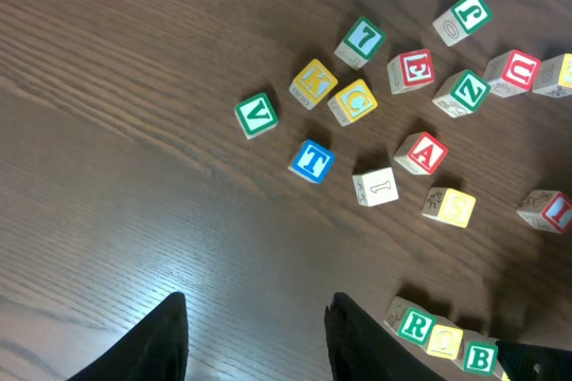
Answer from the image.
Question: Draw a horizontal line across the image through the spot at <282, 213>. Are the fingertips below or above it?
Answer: below

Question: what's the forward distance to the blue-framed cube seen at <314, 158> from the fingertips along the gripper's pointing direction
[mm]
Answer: 219

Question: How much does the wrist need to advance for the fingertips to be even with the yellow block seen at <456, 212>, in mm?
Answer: 205

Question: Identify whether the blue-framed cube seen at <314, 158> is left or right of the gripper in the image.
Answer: right

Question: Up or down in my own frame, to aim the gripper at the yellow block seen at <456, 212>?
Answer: down

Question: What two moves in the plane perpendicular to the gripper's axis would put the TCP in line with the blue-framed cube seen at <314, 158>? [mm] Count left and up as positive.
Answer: (-53, -37)

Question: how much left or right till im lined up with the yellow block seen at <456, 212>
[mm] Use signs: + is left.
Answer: -186

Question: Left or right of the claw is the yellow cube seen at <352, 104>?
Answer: right

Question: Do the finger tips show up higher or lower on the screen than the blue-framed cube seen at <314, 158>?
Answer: lower

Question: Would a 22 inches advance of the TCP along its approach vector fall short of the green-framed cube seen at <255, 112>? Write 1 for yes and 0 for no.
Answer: 0

